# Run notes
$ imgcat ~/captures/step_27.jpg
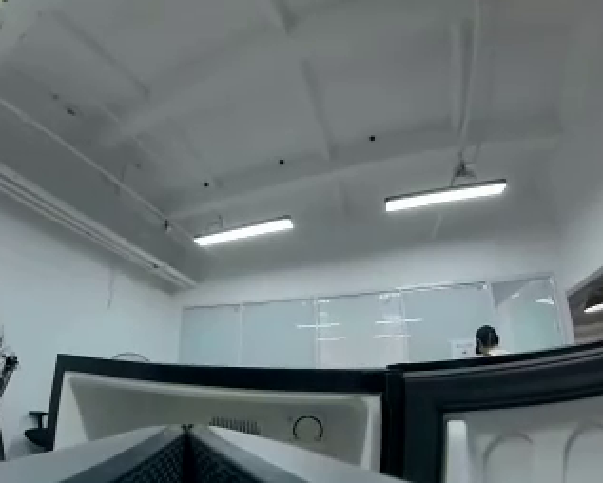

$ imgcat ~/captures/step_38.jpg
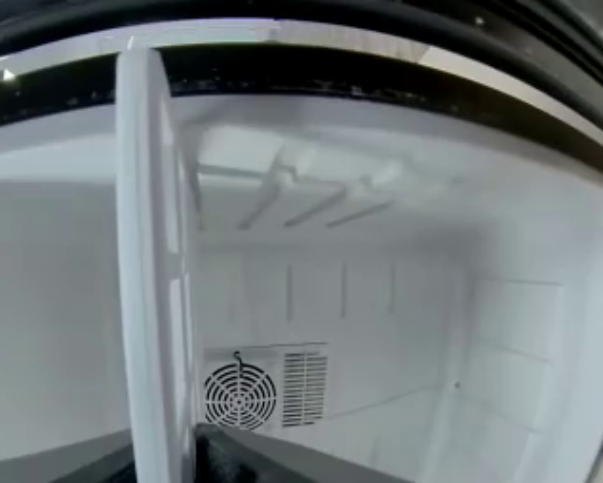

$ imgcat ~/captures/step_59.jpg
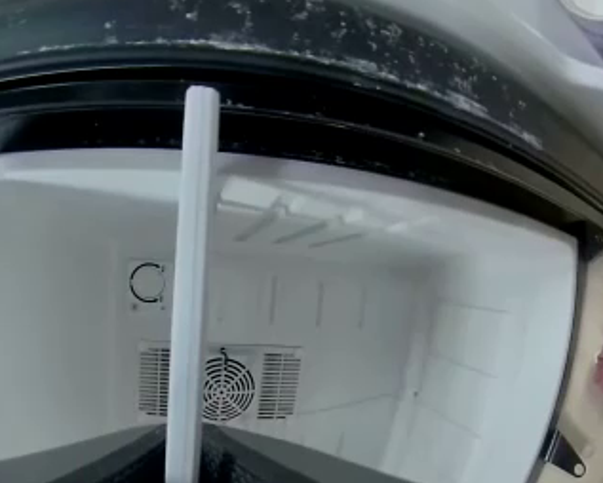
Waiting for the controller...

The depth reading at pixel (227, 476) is 0.2 feet.
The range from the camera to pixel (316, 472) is 0.2 feet.
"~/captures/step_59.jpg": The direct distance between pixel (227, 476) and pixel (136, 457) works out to 0.1 feet.
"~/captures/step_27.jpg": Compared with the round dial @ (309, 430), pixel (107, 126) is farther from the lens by 8.6 feet.
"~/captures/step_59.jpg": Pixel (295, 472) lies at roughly 0.2 feet from the camera.
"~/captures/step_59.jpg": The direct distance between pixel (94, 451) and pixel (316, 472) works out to 0.2 feet.
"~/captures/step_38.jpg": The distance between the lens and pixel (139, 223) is 0.2 feet.
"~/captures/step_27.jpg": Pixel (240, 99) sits 9.9 feet from the camera.
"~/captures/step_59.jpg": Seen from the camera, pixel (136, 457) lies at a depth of 0.2 feet.
